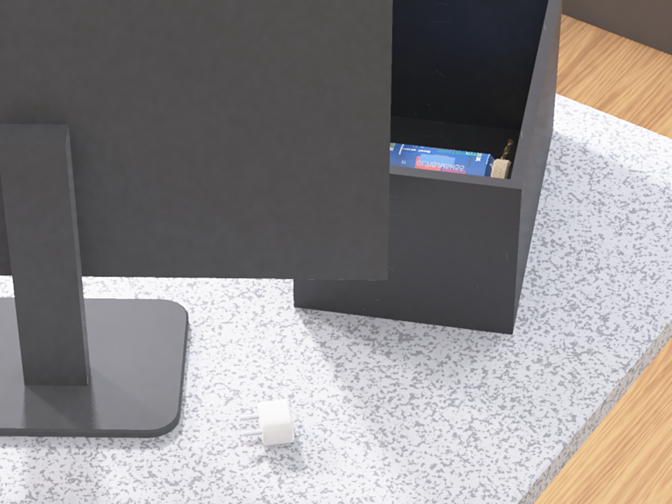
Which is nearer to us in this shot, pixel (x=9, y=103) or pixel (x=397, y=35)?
Pixel (x=9, y=103)

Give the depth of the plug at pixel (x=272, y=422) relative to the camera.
2.14m

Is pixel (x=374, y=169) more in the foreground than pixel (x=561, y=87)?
Yes

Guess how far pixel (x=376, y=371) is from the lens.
2.22m

